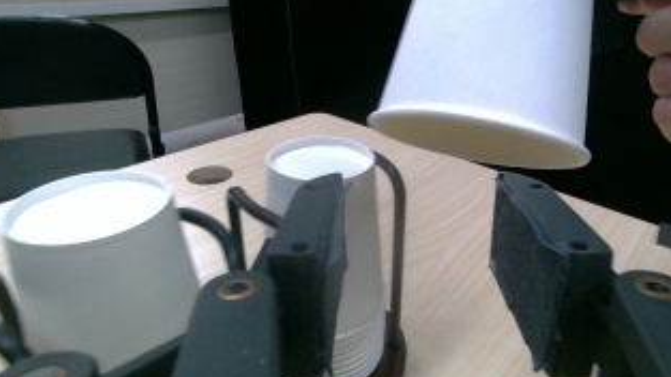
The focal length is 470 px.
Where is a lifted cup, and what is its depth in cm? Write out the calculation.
Location: (489, 43)
Endpoints: (406, 20), (589, 67)
Size in the image = √((589 - 406)² + (67 - 20)²) = 189 px
Physical size ≈ 6.4 cm
Depth = focal length × physical size / size in the image = 470 × 6.4 / 189 = 15.9 cm
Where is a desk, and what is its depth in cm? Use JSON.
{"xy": [183, 1], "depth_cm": 162.0}
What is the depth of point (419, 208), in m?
0.475
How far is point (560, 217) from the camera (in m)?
0.084
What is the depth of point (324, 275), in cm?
7.7
